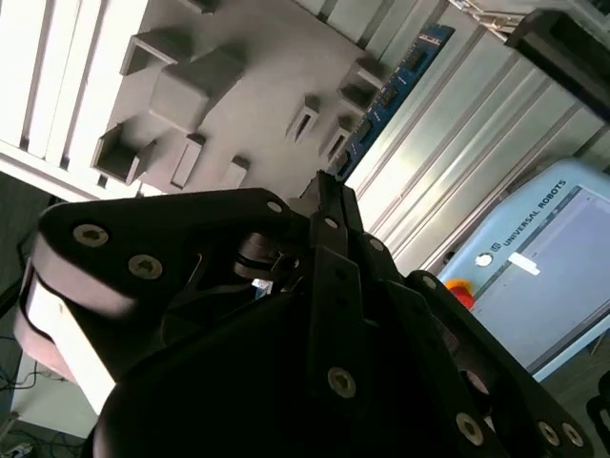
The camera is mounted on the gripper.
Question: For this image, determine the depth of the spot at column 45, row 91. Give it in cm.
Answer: 34.5

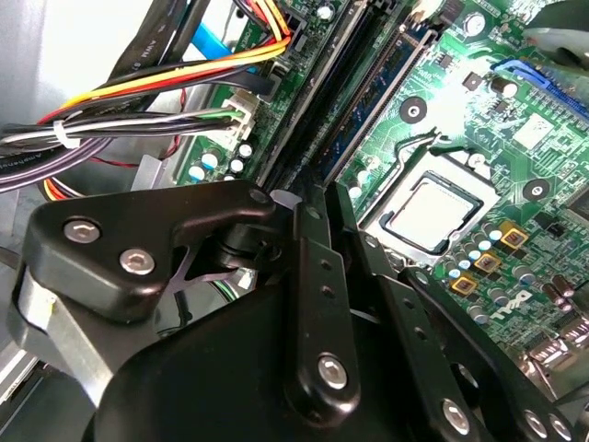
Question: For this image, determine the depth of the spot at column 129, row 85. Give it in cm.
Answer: 11.1

